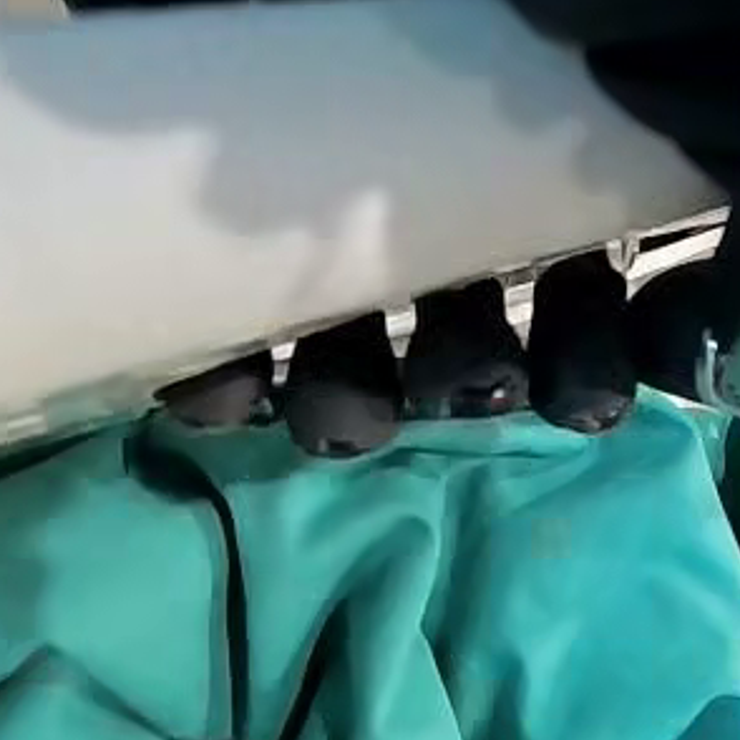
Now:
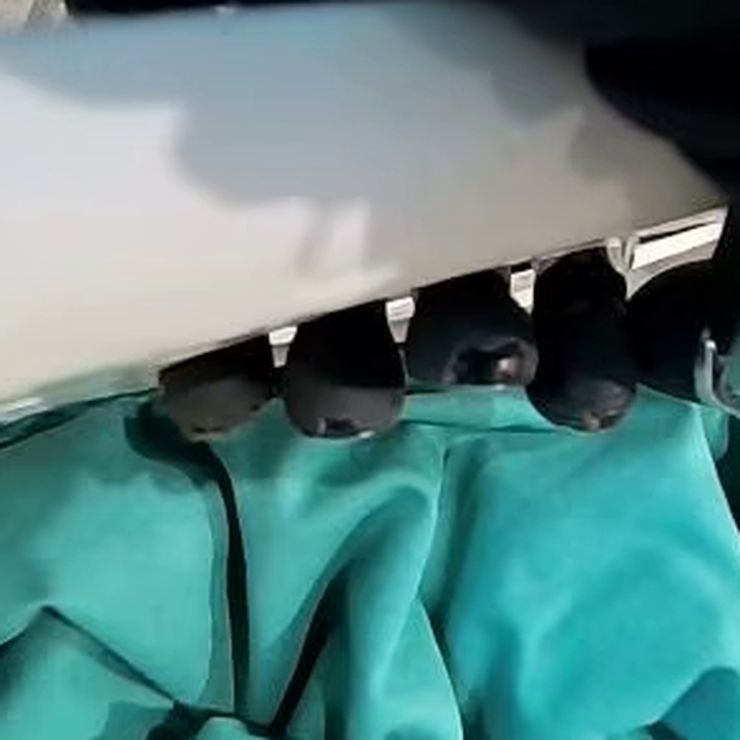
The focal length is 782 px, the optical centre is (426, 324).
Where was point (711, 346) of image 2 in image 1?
on the gripper
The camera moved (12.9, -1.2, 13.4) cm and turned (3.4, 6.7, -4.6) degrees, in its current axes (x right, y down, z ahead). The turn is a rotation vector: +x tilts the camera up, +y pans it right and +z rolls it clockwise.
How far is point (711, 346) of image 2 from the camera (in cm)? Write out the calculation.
In image 1: it moves with the camera, so can't triangulate
Estimated depth ≈ 9.7 cm
